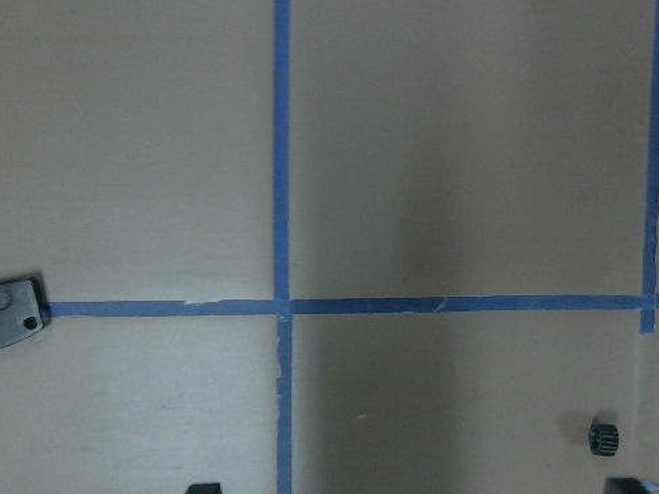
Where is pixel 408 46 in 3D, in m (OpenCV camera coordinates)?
(0.050, -0.127, 0.399)

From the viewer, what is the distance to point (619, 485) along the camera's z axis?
0.134 metres

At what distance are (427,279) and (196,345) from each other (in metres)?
0.157

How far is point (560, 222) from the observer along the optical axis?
403 mm

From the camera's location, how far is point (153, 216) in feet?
1.328

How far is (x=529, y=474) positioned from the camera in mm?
411

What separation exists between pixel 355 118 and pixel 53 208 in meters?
0.200

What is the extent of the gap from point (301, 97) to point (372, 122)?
0.048m

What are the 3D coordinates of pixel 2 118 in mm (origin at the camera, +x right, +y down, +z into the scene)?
(-204, -80, 403)

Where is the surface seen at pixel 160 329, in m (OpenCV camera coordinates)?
(-0.109, 0.054, 0.408)

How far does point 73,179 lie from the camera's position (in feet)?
1.325

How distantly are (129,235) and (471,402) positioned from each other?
249mm

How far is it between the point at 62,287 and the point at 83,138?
96mm

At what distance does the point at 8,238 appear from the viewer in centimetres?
40.6

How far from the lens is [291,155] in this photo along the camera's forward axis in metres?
0.403

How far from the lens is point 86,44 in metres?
0.400

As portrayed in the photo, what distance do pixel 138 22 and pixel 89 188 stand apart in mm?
108

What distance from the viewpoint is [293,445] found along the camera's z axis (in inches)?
16.17
